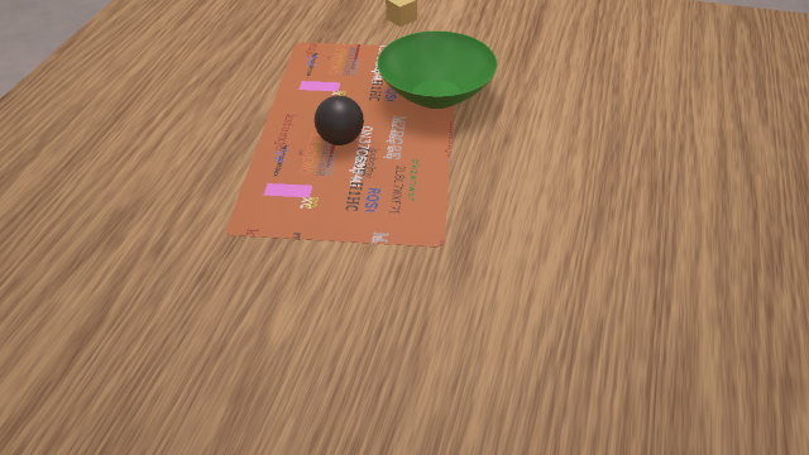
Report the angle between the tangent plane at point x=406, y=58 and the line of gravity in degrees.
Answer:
~42°
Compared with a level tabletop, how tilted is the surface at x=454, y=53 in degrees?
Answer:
~48°
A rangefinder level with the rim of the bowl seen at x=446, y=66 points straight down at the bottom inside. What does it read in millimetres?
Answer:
~42 mm
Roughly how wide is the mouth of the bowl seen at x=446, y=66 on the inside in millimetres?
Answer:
~128 mm
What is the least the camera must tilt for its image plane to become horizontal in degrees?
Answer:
~45°
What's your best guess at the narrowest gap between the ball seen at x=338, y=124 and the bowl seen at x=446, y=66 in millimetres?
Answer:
~41 mm
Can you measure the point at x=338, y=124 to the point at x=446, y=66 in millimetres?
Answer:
~181 mm
